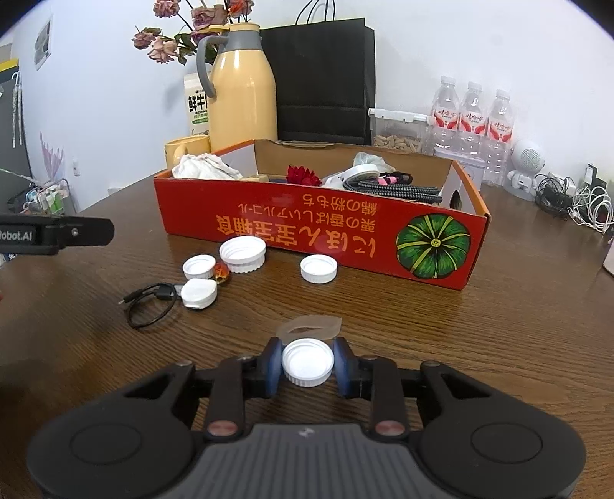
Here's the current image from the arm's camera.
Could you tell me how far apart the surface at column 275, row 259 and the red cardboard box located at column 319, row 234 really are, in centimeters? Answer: 4.9 cm.
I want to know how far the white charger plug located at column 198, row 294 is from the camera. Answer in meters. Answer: 0.203 m.
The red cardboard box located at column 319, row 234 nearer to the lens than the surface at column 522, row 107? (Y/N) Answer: Y.
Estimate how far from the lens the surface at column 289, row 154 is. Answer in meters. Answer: 0.438 m.
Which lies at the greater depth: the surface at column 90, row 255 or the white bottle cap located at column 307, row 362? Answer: The surface at column 90, row 255.
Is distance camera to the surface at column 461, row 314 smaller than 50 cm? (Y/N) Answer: Y.
